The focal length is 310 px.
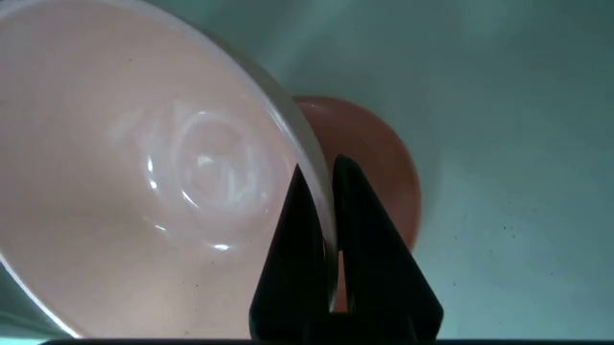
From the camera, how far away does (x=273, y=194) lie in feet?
0.502

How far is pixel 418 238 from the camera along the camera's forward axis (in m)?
0.163

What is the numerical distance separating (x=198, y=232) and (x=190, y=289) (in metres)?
0.030

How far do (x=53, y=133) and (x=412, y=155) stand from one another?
189 millimetres

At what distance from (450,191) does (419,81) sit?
0.077 metres

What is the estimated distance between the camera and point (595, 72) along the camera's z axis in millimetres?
163

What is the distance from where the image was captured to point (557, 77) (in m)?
0.169

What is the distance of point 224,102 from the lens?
5.67 inches

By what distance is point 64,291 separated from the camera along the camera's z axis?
16.2cm

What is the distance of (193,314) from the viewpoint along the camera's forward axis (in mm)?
160

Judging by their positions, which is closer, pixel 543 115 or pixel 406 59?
pixel 543 115

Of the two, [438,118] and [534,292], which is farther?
[438,118]

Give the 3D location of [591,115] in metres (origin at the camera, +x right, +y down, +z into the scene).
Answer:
(0.143, -0.029, 0.154)

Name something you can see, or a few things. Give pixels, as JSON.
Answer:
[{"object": "darker red round bowl", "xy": [385, 182]}]

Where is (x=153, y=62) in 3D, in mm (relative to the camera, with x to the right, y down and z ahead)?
(-65, -48, 135)

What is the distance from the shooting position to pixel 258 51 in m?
0.266

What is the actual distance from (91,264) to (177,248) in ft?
0.145
